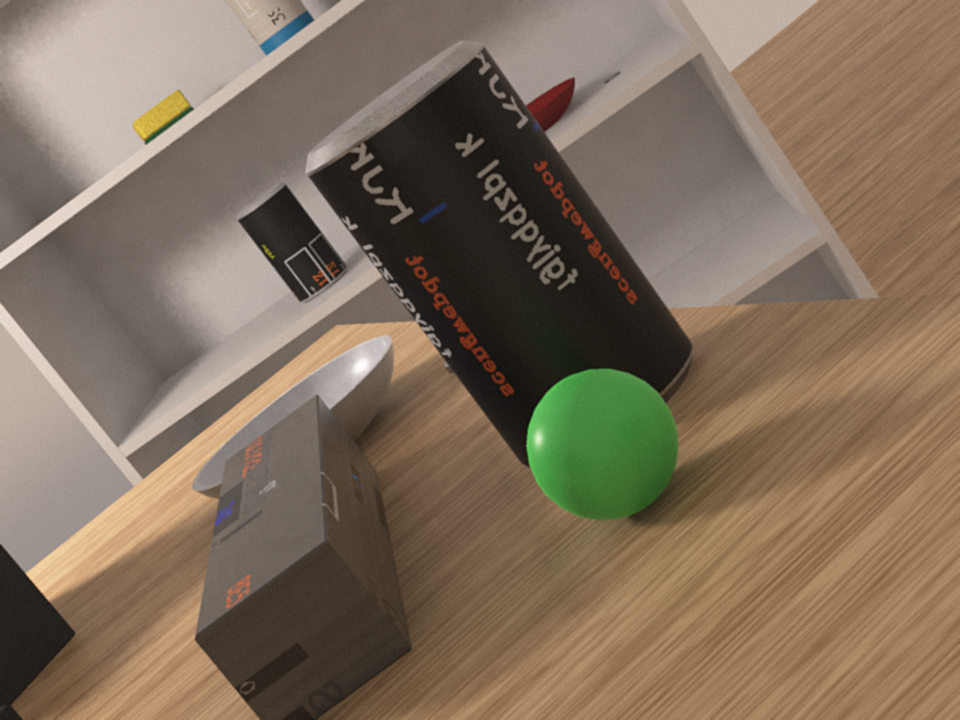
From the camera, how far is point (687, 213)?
1938mm

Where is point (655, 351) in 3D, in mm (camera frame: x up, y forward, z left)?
(3, 486, -53)

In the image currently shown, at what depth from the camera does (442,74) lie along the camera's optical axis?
463 mm

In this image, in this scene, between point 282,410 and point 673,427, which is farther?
point 282,410

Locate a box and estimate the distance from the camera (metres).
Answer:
[301,571], 0.439 metres

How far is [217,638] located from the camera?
439 millimetres

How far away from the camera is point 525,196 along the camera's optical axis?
1.541 ft

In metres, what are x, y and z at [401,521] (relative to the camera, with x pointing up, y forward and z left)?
(-0.056, 0.560, 0.027)

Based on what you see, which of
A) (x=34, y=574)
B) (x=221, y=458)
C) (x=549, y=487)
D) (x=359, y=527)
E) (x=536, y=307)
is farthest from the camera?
(x=34, y=574)

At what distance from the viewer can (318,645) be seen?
0.443m

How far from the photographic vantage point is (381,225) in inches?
18.62

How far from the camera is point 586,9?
6.154 ft

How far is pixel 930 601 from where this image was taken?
29.9 cm

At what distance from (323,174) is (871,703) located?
251 mm

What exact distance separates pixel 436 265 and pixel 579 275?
42mm

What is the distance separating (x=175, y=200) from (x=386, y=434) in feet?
4.306

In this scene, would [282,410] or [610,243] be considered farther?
[282,410]

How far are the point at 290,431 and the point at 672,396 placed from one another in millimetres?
168
